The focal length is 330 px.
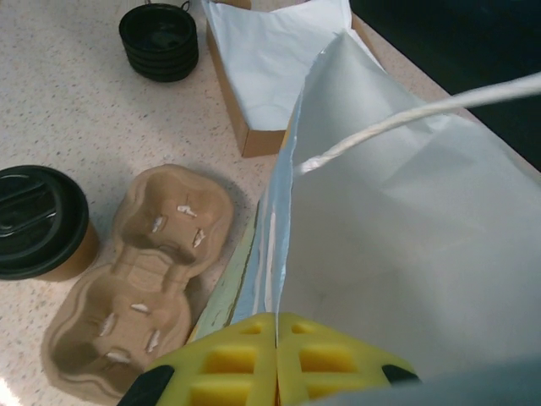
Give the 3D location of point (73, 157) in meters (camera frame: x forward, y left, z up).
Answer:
(0.367, 0.222, 0.054)

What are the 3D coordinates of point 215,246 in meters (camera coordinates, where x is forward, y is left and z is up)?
(0.327, 0.056, -0.040)

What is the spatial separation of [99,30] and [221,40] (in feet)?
0.586

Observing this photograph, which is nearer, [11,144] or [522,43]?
[11,144]

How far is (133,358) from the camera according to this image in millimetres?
301

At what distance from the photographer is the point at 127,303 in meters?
0.317

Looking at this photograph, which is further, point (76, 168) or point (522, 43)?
point (522, 43)

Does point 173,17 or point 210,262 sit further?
point 173,17

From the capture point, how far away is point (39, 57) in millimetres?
409

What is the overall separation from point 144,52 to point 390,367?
41.3 cm

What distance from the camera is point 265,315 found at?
0.285ft

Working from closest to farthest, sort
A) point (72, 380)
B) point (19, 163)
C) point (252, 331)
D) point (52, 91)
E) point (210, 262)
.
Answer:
point (252, 331) < point (72, 380) < point (210, 262) < point (19, 163) < point (52, 91)

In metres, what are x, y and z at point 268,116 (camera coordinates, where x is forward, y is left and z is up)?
(0.387, 0.004, 0.105)

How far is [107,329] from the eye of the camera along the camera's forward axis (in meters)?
0.306

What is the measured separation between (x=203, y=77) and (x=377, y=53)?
29.0 cm

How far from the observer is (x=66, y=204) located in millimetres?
243

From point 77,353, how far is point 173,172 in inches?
7.17

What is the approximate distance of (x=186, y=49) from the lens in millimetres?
395

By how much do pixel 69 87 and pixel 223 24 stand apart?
20.5cm

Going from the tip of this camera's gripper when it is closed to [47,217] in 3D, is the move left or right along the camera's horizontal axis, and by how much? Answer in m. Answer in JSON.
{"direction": "left", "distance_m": 0.165}

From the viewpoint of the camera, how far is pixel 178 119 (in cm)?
41.3

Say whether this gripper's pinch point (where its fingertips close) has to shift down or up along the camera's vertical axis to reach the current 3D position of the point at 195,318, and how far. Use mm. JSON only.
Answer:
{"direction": "down", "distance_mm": 76}

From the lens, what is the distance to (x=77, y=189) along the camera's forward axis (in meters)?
0.260

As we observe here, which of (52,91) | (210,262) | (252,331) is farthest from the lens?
(52,91)

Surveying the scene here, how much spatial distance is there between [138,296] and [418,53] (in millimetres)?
539

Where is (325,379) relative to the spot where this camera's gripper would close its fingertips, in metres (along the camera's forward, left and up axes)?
(-0.034, -0.008, 0.004)

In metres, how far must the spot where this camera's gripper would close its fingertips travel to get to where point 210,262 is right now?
0.232
